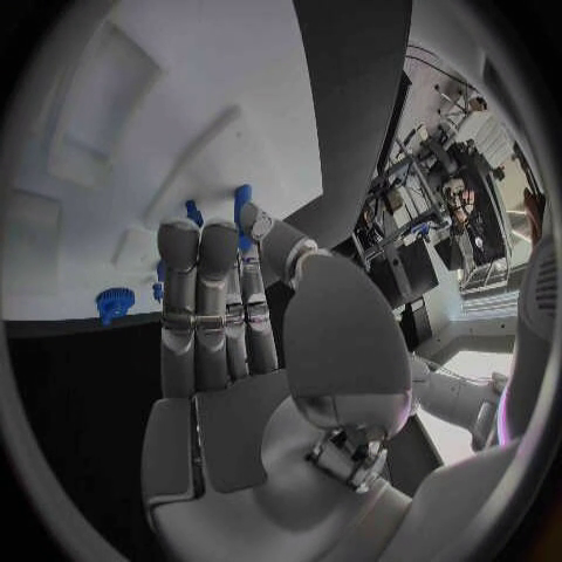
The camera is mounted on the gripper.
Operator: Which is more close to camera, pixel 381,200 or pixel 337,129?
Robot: Pixel 337,129.
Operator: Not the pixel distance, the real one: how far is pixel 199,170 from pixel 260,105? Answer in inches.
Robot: 2.3 inches.
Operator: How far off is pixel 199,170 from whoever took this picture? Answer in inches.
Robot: 3.9 inches.
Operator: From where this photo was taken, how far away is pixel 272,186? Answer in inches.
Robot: 6.2 inches.
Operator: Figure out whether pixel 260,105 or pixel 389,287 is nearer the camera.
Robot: Pixel 260,105.
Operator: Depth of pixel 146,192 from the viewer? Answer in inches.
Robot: 3.5 inches.
